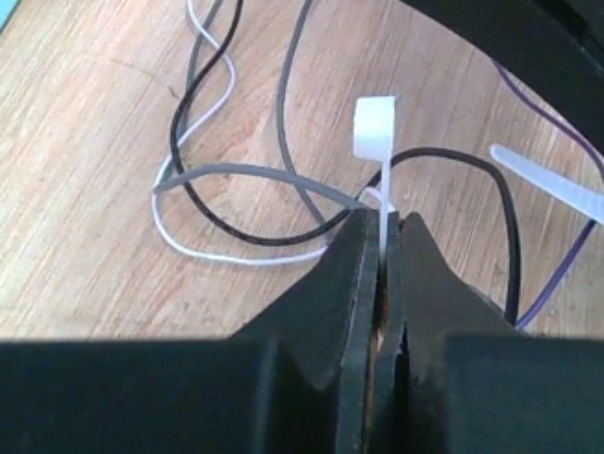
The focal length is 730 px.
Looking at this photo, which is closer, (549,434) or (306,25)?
(549,434)

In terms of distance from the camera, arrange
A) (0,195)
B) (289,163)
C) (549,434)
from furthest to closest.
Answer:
(0,195)
(289,163)
(549,434)

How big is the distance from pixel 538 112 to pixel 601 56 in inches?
5.72

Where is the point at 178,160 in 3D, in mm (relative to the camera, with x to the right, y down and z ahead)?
(-51, -28, 308)

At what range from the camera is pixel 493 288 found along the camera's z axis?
22.9 cm

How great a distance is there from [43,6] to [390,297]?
369mm

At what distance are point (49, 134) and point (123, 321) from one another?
11.7cm

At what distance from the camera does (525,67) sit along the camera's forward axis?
0.411ft

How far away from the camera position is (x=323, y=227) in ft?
0.866

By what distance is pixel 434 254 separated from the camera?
0.114m

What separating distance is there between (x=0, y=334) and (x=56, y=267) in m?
0.031

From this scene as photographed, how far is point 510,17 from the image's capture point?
0.383 ft

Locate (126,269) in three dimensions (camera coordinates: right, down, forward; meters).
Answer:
(-0.066, 0.015, 0.288)

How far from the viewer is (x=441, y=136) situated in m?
0.266

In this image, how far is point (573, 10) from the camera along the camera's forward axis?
0.114 m

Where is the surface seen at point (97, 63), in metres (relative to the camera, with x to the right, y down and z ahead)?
(-0.100, -0.081, 0.362)

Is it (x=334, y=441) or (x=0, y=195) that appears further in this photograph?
(x=0, y=195)

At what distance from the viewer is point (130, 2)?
381 millimetres

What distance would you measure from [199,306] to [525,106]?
13.9 centimetres

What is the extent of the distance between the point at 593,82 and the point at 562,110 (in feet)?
0.034

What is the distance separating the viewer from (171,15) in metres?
0.363

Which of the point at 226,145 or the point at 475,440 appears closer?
the point at 475,440

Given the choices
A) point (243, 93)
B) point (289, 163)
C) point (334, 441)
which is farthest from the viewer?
point (243, 93)
